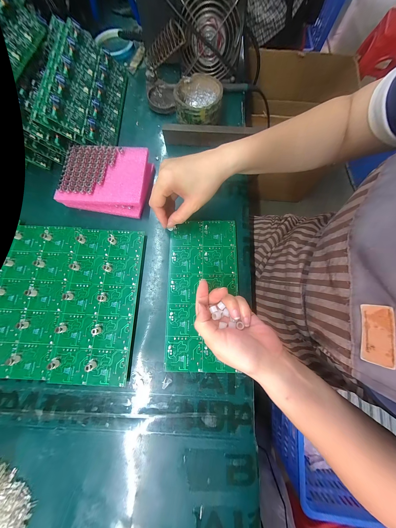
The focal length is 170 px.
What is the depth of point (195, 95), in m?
0.30
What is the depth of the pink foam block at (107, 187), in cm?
29.5
